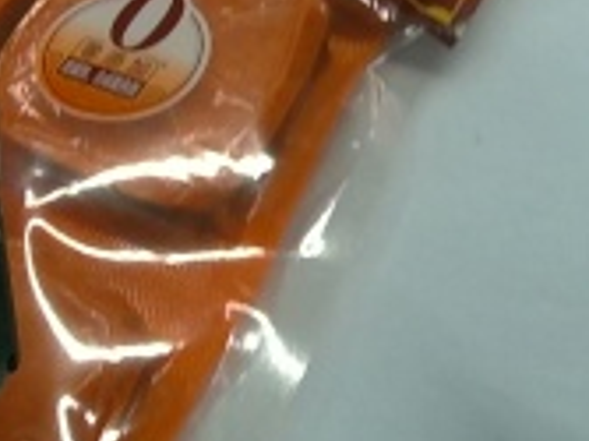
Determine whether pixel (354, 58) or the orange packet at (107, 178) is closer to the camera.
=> It's the orange packet at (107, 178).
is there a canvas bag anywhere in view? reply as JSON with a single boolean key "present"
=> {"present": false}
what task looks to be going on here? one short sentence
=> It looks like the wrist camera is up close to a packaged item, probably to pick it up or place it.
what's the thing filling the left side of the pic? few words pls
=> orange item in shiny clear plastic packaging
